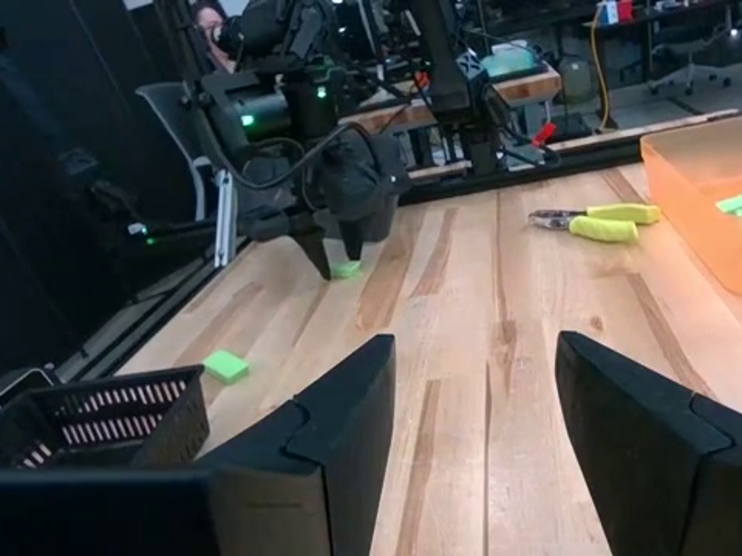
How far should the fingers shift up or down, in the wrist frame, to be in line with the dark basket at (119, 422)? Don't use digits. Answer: down by seven inches
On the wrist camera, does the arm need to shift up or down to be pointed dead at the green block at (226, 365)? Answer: down
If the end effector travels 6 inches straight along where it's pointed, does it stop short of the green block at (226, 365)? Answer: yes
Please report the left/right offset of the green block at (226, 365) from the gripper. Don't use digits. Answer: left by eight inches
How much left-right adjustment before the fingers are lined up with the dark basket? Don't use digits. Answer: left by ten inches
